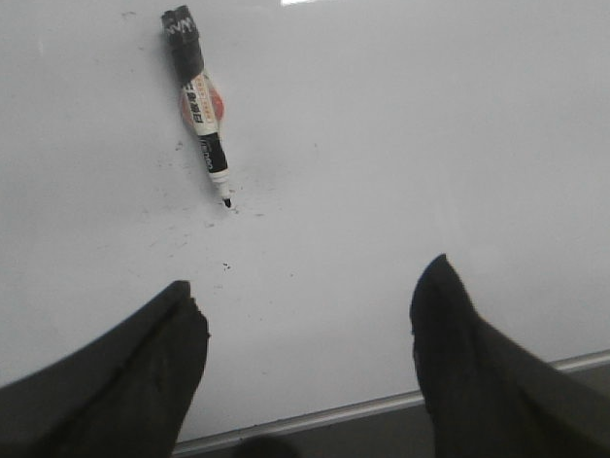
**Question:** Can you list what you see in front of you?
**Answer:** I see a black and white marker, a reddish round spot behind it, a white board-like surface with small dark marks, a dark area beyond its edge, and my two dark gripper fingers.

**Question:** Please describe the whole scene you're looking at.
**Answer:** A pale, smooth surface with a light rim fills most of my view, and a black and white marker lies over a reddish round spot in the upper left. Small dark specks and smudges are scattered around the marker. My two dark gripper fingers reach in from the bottom corners, and a dark area shows beyond the surface's lower edge.

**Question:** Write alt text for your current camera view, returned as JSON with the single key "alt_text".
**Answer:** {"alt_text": "A black and white marker on a smudged white surface, with two dark gripper fingers at the bottom of the view."}

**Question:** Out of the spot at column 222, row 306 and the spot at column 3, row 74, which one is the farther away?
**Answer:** The spot at column 222, row 306

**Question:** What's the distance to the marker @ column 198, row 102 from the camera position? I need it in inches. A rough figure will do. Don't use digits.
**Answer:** Twelve inches

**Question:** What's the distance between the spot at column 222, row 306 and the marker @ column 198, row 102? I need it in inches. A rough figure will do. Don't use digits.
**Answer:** Seven inches

